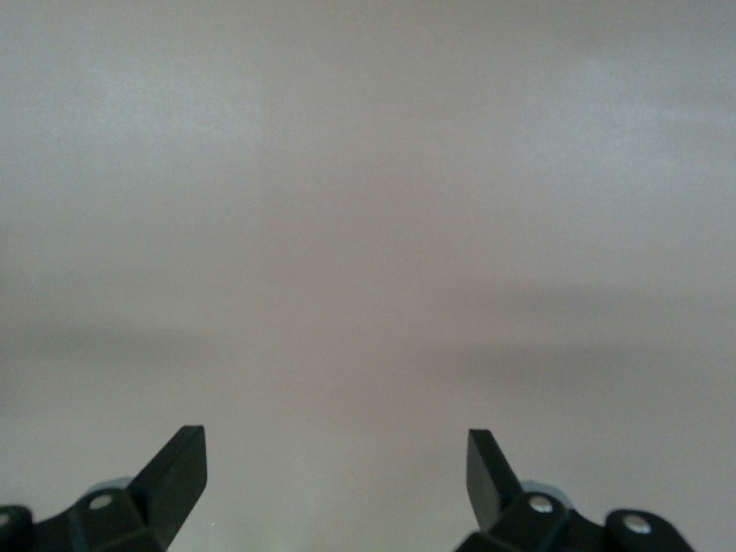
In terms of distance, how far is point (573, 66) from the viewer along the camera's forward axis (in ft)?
1.574

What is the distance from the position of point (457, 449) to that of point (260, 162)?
16.80 inches

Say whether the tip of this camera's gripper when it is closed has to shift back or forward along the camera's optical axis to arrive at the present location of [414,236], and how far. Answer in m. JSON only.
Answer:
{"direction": "forward", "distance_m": 0.353}

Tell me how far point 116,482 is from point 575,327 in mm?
619

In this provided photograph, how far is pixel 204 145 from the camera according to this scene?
49.5cm

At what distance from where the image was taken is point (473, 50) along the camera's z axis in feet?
1.562

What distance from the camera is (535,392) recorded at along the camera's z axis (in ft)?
1.820

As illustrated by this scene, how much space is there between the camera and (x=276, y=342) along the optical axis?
0.541m

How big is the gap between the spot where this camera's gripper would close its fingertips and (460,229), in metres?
0.387

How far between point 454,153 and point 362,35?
0.160 m

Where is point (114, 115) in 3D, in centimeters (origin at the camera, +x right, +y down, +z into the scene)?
(-28.4, -17.9, 48.7)

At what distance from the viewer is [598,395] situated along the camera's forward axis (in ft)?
1.822

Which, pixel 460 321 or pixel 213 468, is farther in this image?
pixel 213 468

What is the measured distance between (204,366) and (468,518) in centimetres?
40.0

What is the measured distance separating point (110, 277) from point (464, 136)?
44.1cm

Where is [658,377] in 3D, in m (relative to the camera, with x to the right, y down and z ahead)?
(0.359, 0.125, 0.551)

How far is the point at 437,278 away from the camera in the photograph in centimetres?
52.6

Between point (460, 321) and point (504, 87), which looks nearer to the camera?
point (504, 87)

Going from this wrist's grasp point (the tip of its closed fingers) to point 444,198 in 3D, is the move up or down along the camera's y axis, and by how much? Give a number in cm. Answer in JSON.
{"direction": "up", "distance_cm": 15.0}

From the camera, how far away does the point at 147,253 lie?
0.518m

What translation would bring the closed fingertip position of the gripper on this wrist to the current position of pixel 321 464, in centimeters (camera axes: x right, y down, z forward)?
(-5.3, 18.1, 41.0)

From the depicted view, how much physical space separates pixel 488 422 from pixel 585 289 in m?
0.204

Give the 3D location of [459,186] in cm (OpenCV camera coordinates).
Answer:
(10.0, -10.3, 50.5)

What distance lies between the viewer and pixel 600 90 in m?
0.485

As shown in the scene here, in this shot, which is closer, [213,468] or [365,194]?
[365,194]
